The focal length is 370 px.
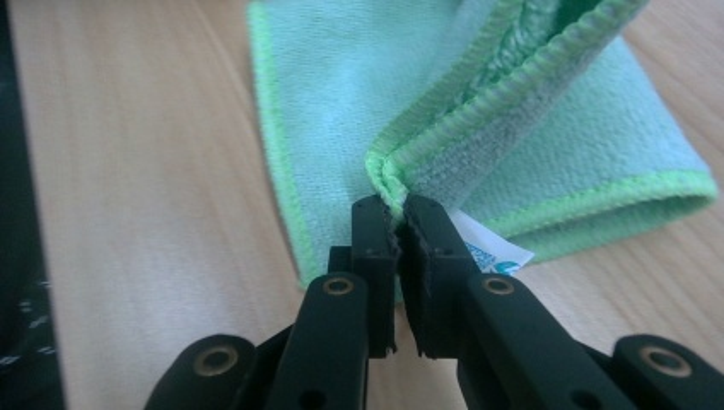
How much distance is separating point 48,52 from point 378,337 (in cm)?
20.4

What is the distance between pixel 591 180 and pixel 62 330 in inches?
6.51

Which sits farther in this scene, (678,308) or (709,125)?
(709,125)

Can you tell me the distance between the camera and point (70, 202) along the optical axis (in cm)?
13.9

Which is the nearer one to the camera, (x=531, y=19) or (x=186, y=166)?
(x=531, y=19)

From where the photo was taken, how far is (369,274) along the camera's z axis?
74 millimetres

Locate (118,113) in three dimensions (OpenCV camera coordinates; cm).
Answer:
(-10.1, -3.9, 15.4)

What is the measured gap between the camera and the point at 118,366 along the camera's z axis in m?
0.11

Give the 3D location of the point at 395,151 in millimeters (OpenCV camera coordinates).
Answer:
(9, -15, 99)

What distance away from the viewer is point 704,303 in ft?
0.35

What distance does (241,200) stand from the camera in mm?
133

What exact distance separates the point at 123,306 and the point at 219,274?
0.03 m

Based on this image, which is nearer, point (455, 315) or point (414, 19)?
point (455, 315)

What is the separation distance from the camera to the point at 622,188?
0.301 ft

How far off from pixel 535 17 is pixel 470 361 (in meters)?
0.07

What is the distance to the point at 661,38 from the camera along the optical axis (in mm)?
145

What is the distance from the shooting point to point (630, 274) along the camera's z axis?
0.365 feet

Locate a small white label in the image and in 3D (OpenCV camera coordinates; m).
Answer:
(487, 248), at (0.033, 0.011, 0.096)
